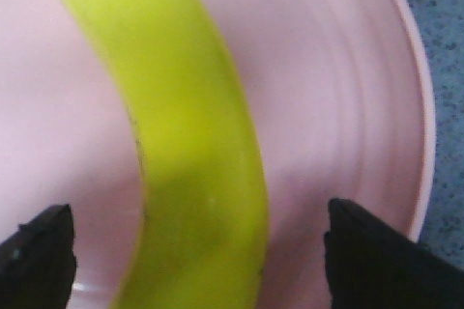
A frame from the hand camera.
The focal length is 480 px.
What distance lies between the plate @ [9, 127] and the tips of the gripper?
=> 8.4 cm in a straight line.
